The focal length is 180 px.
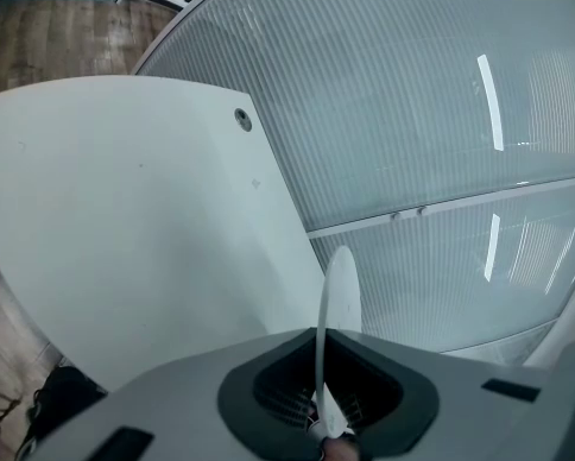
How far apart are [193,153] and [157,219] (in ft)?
0.452

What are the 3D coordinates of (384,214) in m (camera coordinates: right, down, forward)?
(0.342, -0.063, 0.580)

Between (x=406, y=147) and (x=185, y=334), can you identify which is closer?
(x=185, y=334)

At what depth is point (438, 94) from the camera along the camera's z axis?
1.190 feet

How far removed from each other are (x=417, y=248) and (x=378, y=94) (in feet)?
1.927

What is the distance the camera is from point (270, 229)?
0.468 meters

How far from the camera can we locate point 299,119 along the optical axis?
1.861ft

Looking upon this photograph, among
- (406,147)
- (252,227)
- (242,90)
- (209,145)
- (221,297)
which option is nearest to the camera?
(221,297)

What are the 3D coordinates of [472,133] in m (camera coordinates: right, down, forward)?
(0.576, -0.341, 0.361)

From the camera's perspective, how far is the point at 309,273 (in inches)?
23.88

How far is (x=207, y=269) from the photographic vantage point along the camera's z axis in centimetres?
29.0

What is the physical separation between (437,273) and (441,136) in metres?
0.577

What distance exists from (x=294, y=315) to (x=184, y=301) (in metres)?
0.311

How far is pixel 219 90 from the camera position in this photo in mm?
376

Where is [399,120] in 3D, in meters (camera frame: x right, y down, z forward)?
(0.336, -0.359, 0.452)

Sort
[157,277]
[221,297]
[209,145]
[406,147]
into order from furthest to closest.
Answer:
[406,147] > [209,145] > [221,297] > [157,277]

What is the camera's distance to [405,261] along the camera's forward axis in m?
0.645

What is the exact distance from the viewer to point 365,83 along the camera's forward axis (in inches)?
17.44

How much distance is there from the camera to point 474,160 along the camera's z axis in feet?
1.283

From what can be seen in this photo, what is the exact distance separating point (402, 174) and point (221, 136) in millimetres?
549

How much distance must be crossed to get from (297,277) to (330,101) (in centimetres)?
57.1

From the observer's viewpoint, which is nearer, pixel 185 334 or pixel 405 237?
pixel 185 334

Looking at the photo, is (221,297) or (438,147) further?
(438,147)
